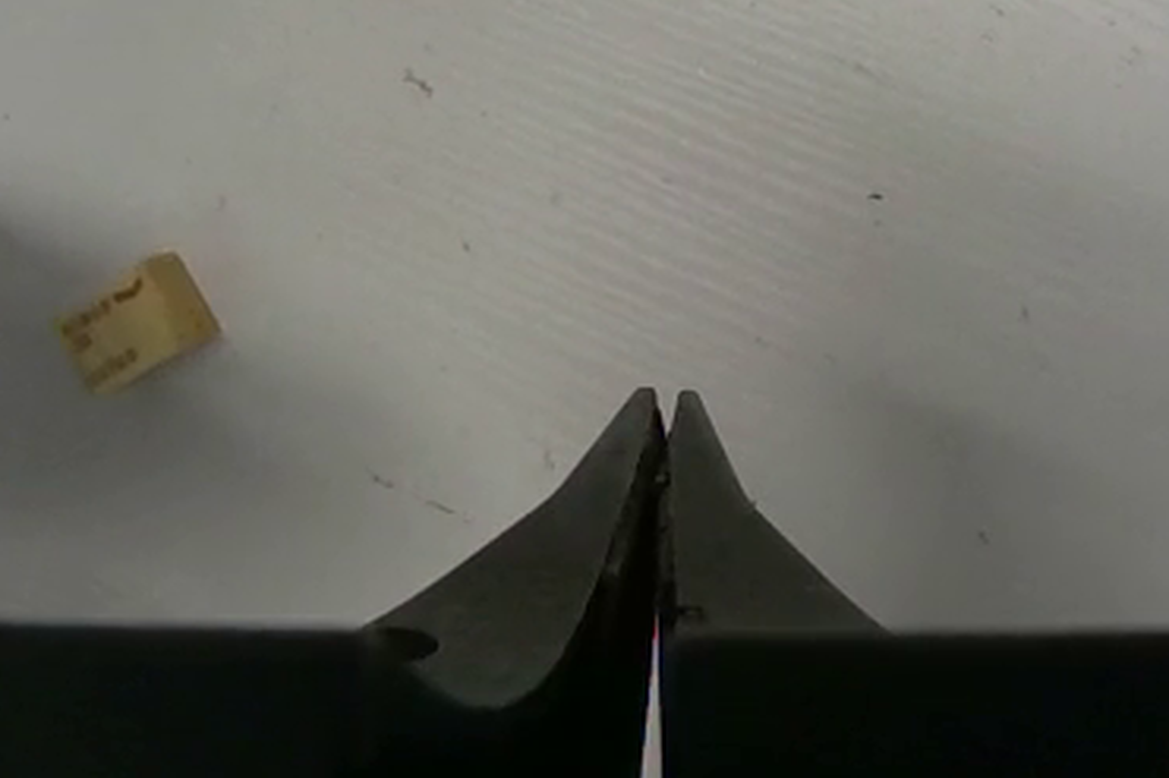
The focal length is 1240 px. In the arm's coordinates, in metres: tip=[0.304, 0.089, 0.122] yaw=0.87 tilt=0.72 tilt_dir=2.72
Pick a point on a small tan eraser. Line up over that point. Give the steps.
Small tan eraser: pixel (152, 316)
Where the gripper would land: (811, 256)
Error right in the picture ~ -0.151 m
Error up in the picture ~ -0.020 m
Picture right, in the arm's axes = (cos(yaw), sin(yaw)) = (cos(0.87), sin(0.87)) = (0.645, 0.764)
Picture up, in the arm's axes = (-sin(yaw), cos(yaw)) = (-0.764, 0.645)
Move = error right * picture right + error up * picture up = -0.151 * (0.645, 0.764) + (-0.020) * (-0.764, 0.645) = (-0.082, -0.128) m
Goal = tip + move = (0.304, 0.089) + (-0.082, -0.128) = (0.222, -0.039) m
Distance to move = sqrt((-0.082)**2 + (-0.128)**2) = 0.152 m
Lined up before moving (within 0.02 m)? 0.152 >= 0.02, so no
